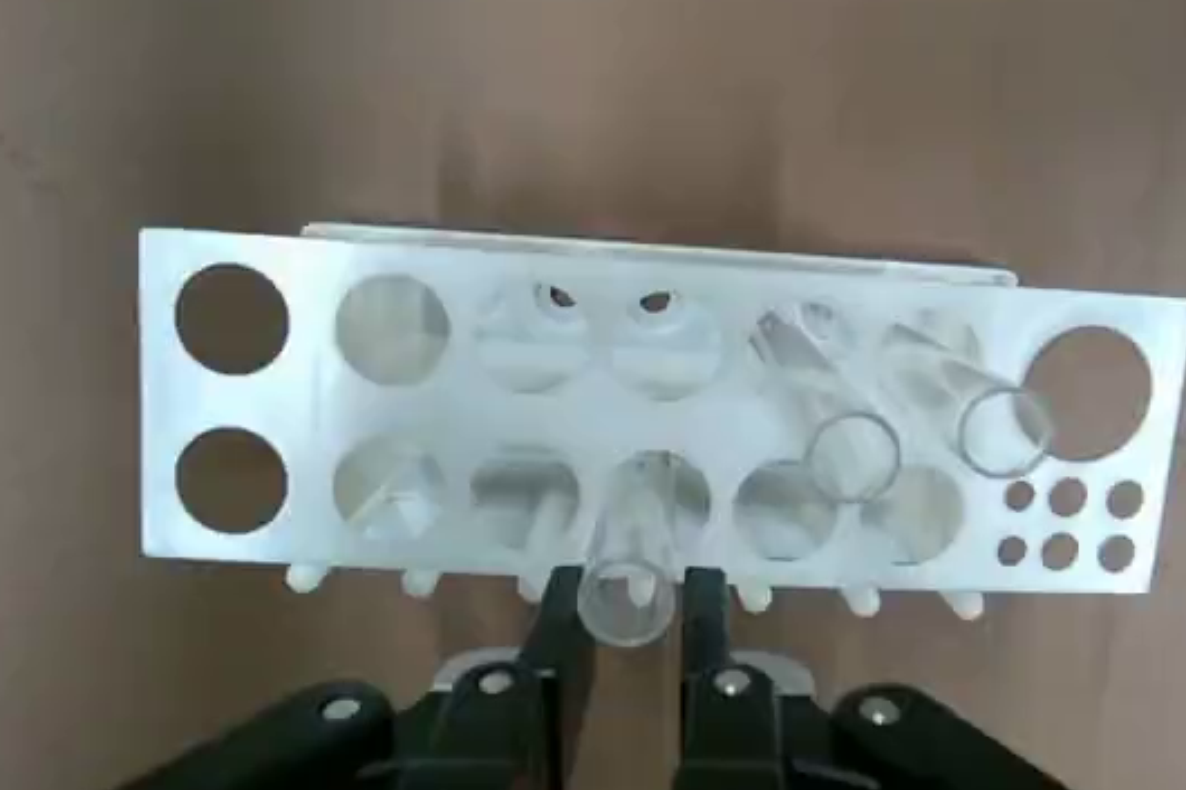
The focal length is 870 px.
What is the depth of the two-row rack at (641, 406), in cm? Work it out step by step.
True span ≈ 21.7 cm
Edges: (141, 410), (1165, 481)
Span in pixels = sqrt((1165 - 141)^2 + (481 - 410)^2) = 1026 px
Depth = focal length * true span / span in pixels = 870 * 21.7 / 1026 = 18.4 cm
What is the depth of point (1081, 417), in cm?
29.0
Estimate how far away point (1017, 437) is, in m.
0.173
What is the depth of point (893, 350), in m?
0.182
